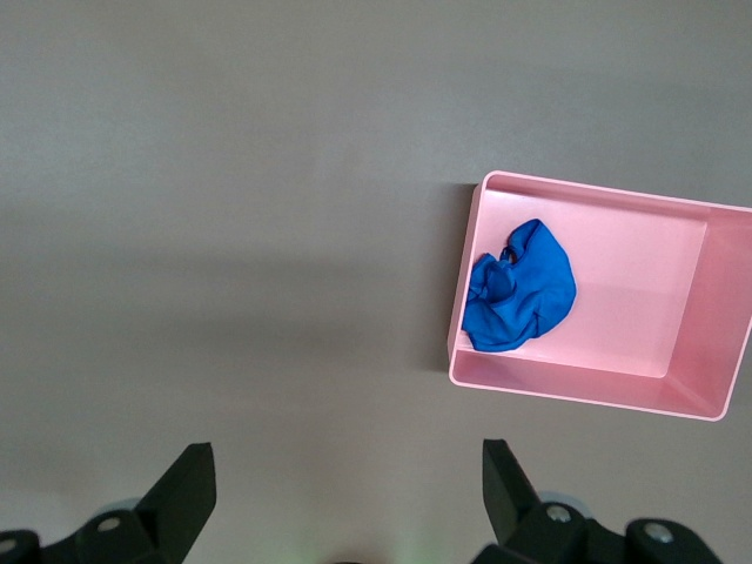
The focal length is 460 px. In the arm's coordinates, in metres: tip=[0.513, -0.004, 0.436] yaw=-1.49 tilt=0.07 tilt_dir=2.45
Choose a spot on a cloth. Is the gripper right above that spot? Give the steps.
Cloth: at (521, 296)
Going straight down, the gripper lands at: (383, 273)
Offset right in the image ≈ 0.173 m
Offset up in the image ≈ -0.026 m
Image right, in the arm's axes = (cos(yaw), sin(yaw)) = (cos(-1.49), sin(-1.49)) = (0.081, -0.997)
Image up, in the arm's axes = (-sin(yaw), cos(yaw)) = (0.997, 0.081)
Move = offset right × image right + offset up × image up = 0.173 × (0.081, -0.997) + (-0.026) × (0.997, 0.081) = (-0.012, -0.175) m
Goal = tip + move = (0.513, -0.004) + (-0.012, -0.175) = (0.501, -0.179) m
Length of the move = √((-0.012)² + (-0.175)²) = 0.175 m
Lined up (within 0.02 m)? 0.175 ≥ 0.02, so no
